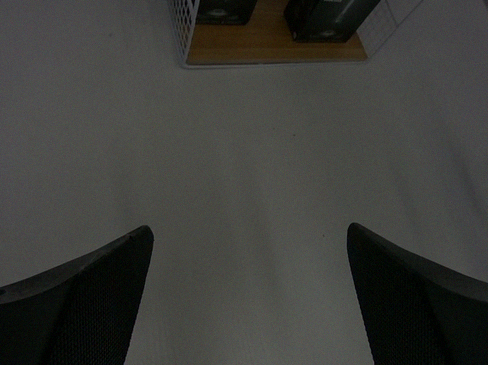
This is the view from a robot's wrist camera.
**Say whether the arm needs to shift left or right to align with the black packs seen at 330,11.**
right

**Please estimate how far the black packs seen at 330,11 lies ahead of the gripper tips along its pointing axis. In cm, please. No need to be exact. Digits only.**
36

